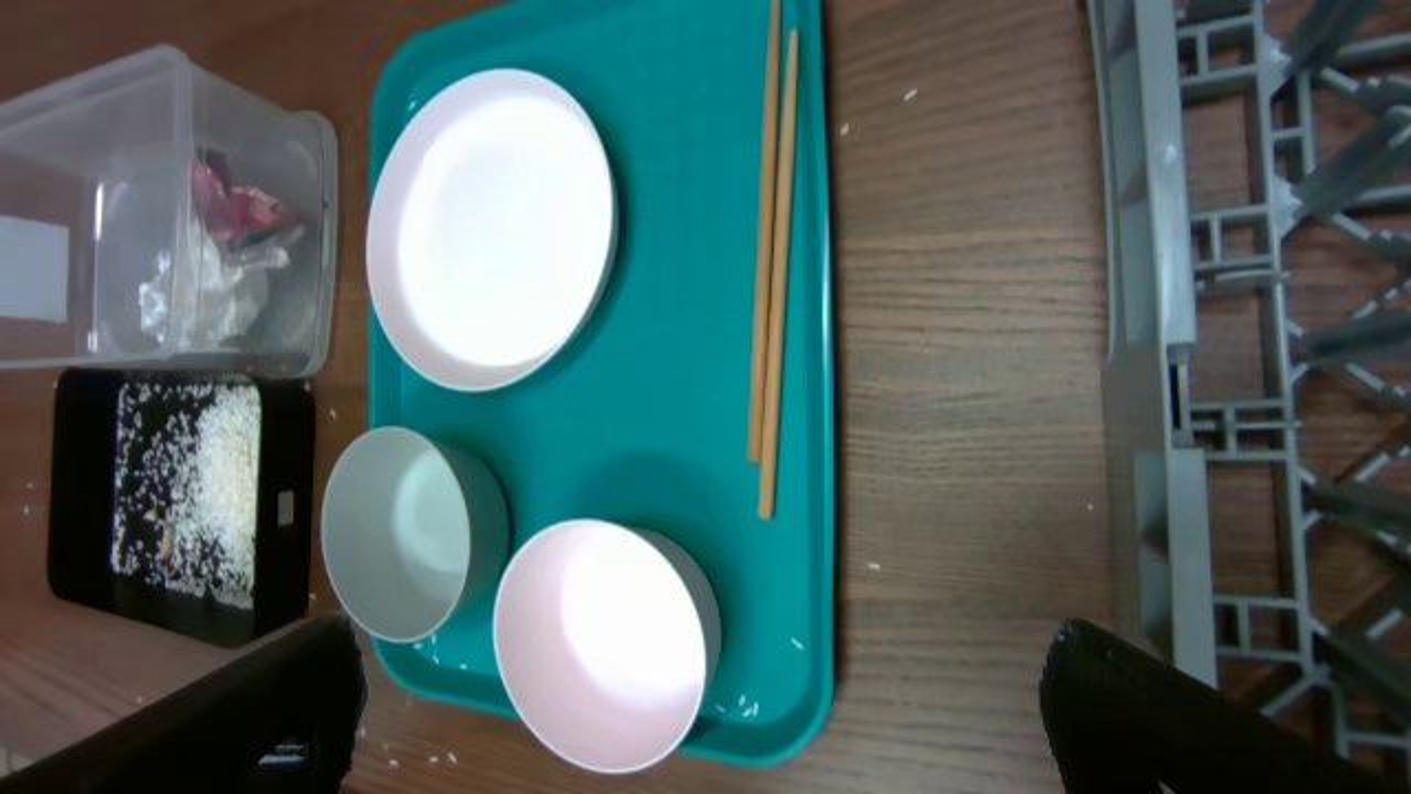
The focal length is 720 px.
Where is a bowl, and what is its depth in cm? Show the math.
Pixel: (413, 497)
Edge pixels: (415, 433), (415, 638)
Apparent size = 638 - 433 = 205 px
True size ≈ 11.8 cm
Depth = focal length · true size / apparent size = 720 · 11.8 / 205 = 41.4 cm
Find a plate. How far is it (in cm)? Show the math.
Pixel: (492, 223)
Edge pixels: (490, 71), (490, 389)
Apparent size = 389 - 71 = 318 px
True size ≈ 18.4 cm
Depth = focal length · true size / apparent size = 720 · 18.4 / 318 = 41.7 cm
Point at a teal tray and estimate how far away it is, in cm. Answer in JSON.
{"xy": [609, 440], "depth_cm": 39.4}
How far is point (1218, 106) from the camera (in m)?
0.276
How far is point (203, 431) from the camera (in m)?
0.558
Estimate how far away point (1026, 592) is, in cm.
30.5
